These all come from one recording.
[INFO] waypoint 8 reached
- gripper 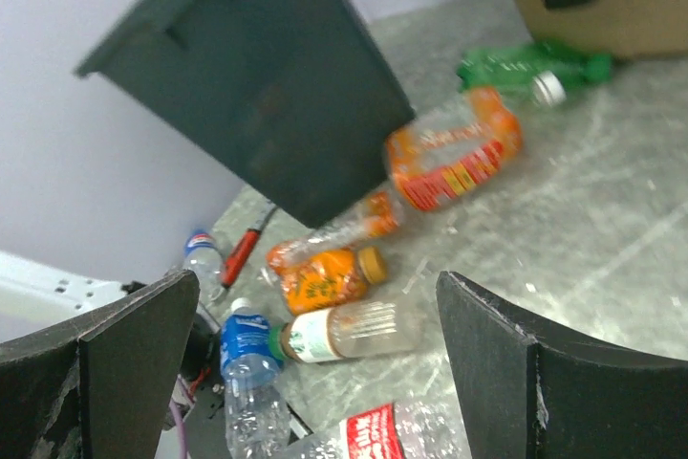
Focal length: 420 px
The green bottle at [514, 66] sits 0.46 metres from the camera.
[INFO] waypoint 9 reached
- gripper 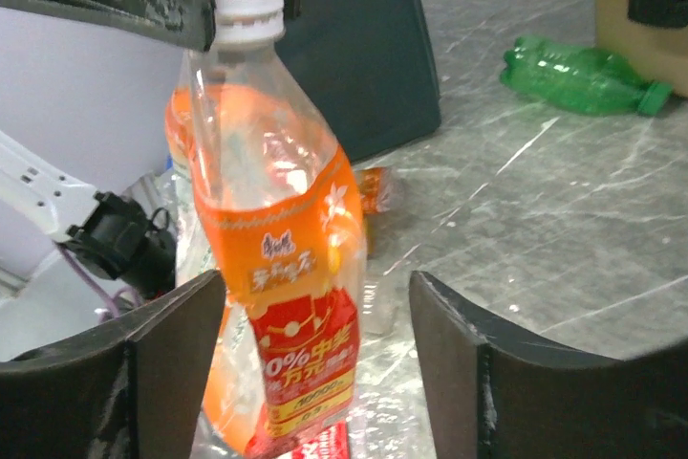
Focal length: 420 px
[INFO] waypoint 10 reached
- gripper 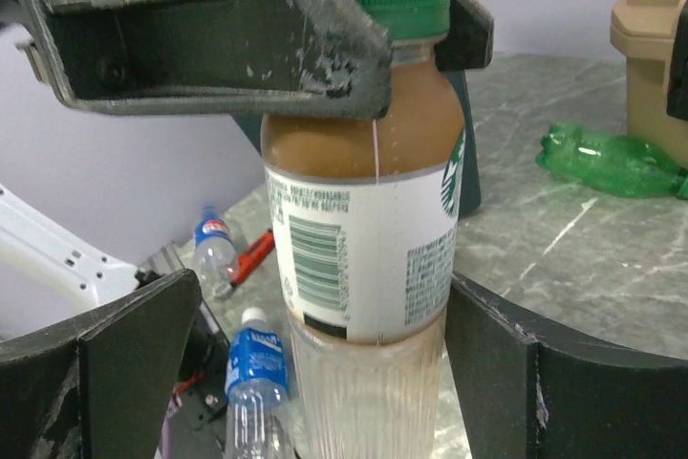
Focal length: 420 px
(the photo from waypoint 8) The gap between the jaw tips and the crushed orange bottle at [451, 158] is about 0.34 metres.
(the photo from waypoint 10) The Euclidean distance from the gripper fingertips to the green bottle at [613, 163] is 0.44 metres.
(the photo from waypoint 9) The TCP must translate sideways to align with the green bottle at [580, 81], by 0.26 metres to the right.
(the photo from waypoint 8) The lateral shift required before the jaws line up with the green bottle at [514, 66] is 0.21 metres to the right.
